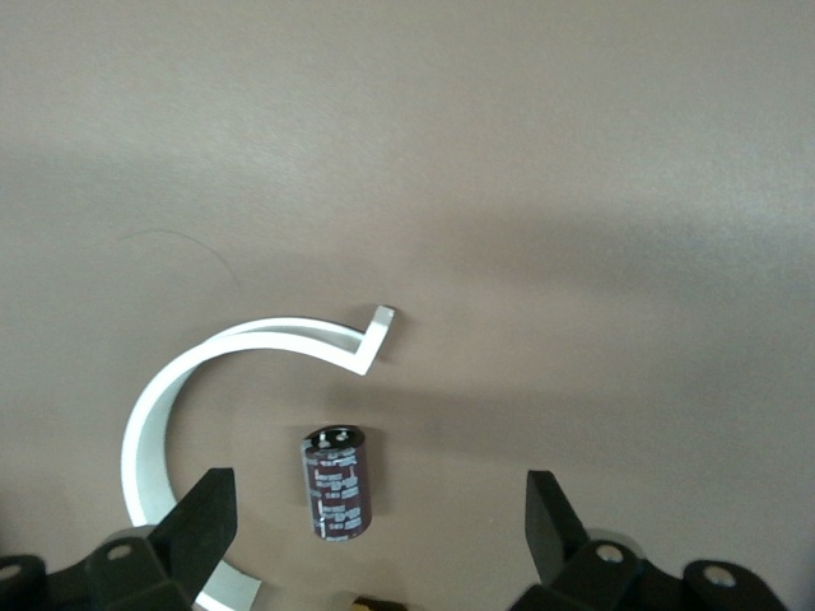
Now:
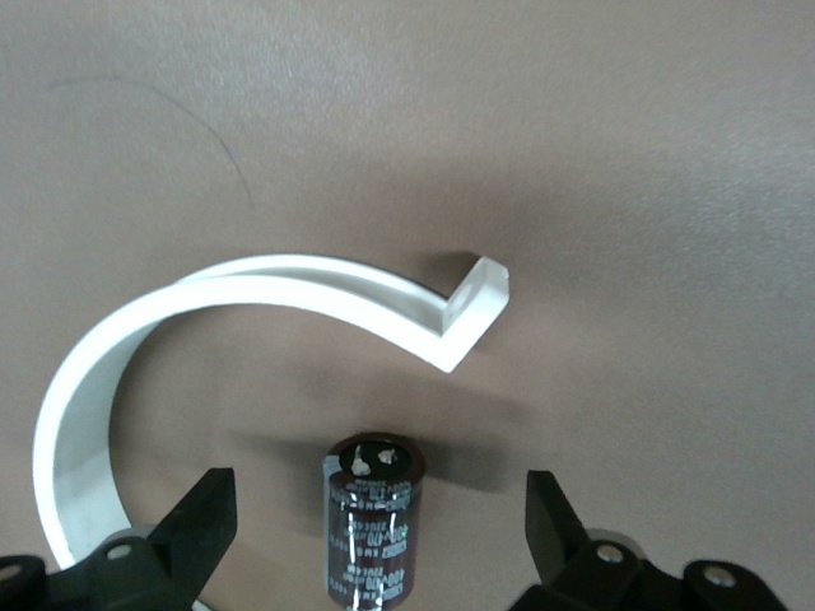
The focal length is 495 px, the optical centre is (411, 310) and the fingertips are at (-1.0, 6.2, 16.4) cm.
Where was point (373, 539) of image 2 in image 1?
[334, 486]
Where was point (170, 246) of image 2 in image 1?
[195, 323]
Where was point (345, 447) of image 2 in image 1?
[316, 434]
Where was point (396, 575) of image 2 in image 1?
[355, 511]
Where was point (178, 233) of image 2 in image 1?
[200, 315]
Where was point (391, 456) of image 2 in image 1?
[344, 436]
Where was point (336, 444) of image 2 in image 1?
[311, 434]
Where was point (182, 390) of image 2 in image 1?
[210, 413]
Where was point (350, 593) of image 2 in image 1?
[327, 527]
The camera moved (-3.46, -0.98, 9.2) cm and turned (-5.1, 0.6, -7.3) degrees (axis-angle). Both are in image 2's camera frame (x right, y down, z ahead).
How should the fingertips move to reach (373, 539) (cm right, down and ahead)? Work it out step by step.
In image 1: (334, 486)
Lens distortion: small
Without the rotation = (334, 486) rotated by (5.1, -0.6, 7.3) degrees = (312, 427)
Parallax in y = 427 - 539 = -112 px
Pixels from centre = 427 - 310 = 117 px
Depth = (focal length * move down - pixels from centre * move ahead) / parallax = (495 * (-0.98) - 117 * 9.2) / (-112) = (-485.1 - 1076.4) / (-112) = -1561.5 / (-112) = 13.9 cm
Right of the camera = (x - centre x) * depth / focal length = (373 - 411) * 13.9 / 495 = -1.1 cm
Down from the camera = (y - centre y) * depth / focal length = (539 - 310) * 13.9 / 495 = 6.4 cm
Offset = (right, down, depth) - fingertips = (-1.1, 6.4, 13.9) - (-1.0, 6.2, 16.4) = (-0.1, 0.2, -2.5) cm
If I closed now, would that point be between the fingertips? maybe
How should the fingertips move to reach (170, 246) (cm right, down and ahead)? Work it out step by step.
In image 1: (195, 323)
Lens distortion: small
Without the rotation = (195, 323) rotated by (5.1, -0.6, 7.3) degrees = (191, 251)
Parallax in x = 191 - 170 = 21 px
Pixels from centre = 191 - 411 = -220 px
Depth = (focal length * move right - pixels from centre * move ahead) / parallax = (495 * (-3.46) - (-220) * 9.2) / 21 = (-1712.7 - (-2024)) / 21 = 311.3 / 21 = 14.8 cm
Right of the camera = (x - centre x) * depth / focal length = (170 - 411) * 14.8 / 495 = -7.2 cm
Down from the camera = (y - centre y) * depth / focal length = (246 - 310) * 14.8 / 495 = -1.9 cm
Offset = (right, down, depth) - fingertips = (-7.2, -1.9, 14.8) - (-1.0, 6.2, 16.4) = (-6.2, -8.1, -1.6) cm
If I closed now, would that point be between the fingertips? no
